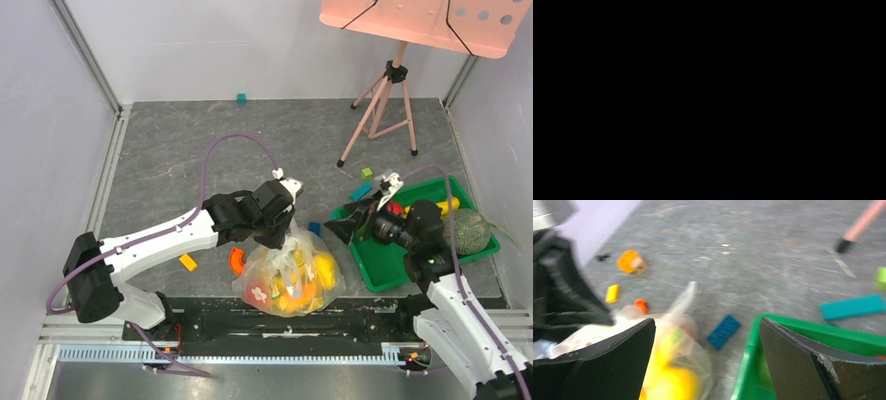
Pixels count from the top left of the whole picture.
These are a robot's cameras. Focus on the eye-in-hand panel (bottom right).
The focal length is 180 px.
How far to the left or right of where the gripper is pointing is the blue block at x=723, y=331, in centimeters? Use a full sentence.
To be in line with the blue block at x=723, y=331, the fingertips should slide 2.8 cm to the right.
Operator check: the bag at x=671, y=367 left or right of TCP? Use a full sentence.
The bag at x=671, y=367 lies to the gripper's left.
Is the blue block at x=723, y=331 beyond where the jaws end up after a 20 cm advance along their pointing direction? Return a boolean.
False
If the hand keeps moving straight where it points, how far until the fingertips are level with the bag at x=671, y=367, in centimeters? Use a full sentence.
In the gripper's forward direction, the gap from the tips to the bag at x=671, y=367 measures 0.7 cm.
